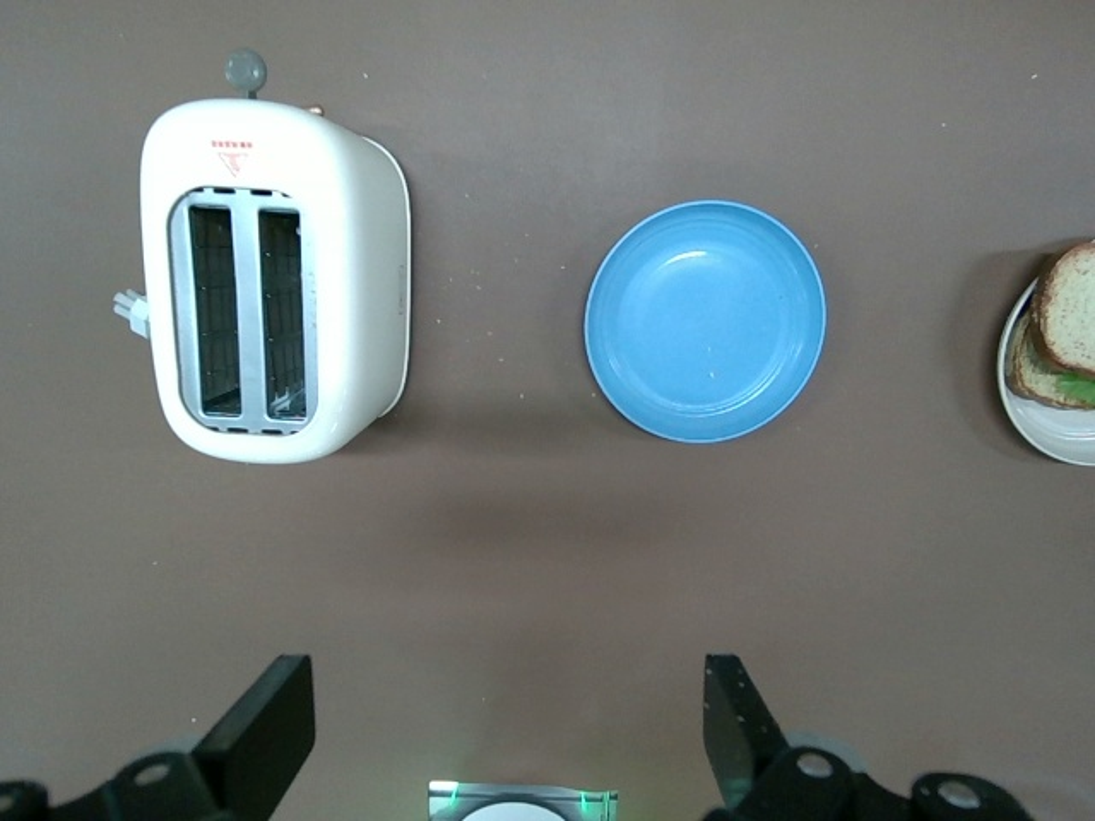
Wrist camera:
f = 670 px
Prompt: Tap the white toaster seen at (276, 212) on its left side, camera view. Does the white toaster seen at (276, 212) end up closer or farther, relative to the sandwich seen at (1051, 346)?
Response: Closer

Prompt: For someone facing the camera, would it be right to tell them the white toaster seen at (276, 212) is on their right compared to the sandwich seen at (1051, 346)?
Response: Yes

